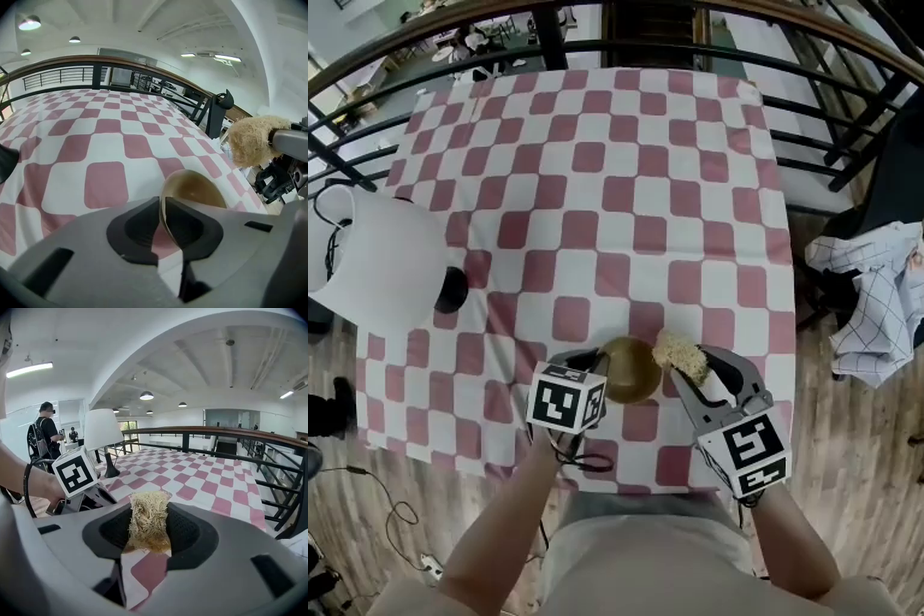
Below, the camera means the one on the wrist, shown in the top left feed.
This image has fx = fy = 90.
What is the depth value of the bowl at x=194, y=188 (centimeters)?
Roughly 14.2 centimeters from the viewpoint.
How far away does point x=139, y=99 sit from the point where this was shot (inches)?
Close to 20.5 inches.
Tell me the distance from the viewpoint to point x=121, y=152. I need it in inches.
Point x=121, y=152 sits about 7.6 inches away.
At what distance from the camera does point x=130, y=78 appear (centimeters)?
Its depth is about 506.5 centimeters.
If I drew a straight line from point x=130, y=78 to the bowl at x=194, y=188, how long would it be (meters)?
I get 7.426 meters.
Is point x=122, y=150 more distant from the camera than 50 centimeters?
no
